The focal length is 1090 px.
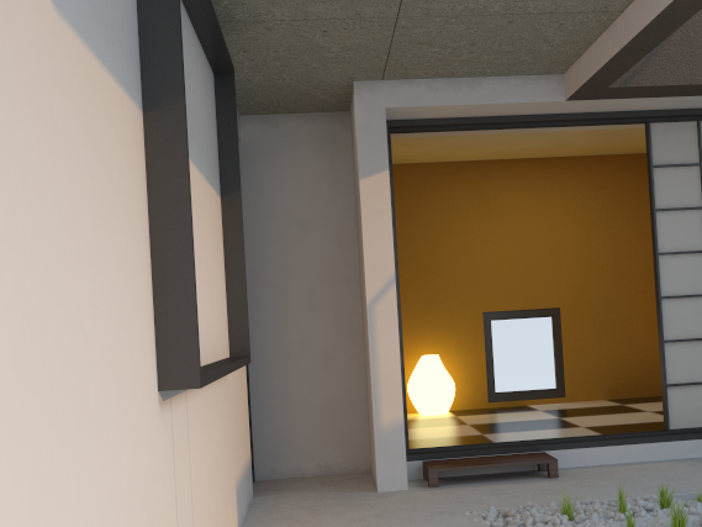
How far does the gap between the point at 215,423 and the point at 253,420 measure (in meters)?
2.42

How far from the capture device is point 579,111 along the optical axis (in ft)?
20.4

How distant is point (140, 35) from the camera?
9.37 ft

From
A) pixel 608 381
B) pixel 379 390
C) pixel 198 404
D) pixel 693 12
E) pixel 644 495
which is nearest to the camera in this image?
pixel 198 404

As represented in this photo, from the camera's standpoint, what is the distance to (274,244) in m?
6.62

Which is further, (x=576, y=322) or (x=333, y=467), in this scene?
(x=576, y=322)

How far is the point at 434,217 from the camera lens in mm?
9012

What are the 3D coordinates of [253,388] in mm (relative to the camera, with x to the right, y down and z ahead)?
(-578, 746, 6566)

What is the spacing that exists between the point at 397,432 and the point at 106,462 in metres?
3.75

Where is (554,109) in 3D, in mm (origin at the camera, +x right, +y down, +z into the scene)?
(1150, -872, 6109)

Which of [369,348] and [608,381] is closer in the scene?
[369,348]

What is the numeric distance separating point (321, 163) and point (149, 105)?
3.83 metres

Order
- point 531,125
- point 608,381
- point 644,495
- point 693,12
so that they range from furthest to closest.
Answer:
point 608,381 → point 531,125 → point 644,495 → point 693,12

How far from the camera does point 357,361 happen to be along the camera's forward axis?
21.6 feet

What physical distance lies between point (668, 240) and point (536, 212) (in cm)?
274

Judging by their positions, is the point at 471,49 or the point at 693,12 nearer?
the point at 693,12

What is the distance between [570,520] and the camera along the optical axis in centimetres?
466

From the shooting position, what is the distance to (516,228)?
9024 millimetres

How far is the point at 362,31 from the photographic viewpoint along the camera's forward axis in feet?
16.0

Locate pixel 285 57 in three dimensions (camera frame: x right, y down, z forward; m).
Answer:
(-0.31, -0.98, 5.28)

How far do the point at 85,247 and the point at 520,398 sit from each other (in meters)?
7.24

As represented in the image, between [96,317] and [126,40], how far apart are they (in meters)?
0.84

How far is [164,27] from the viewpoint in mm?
2859
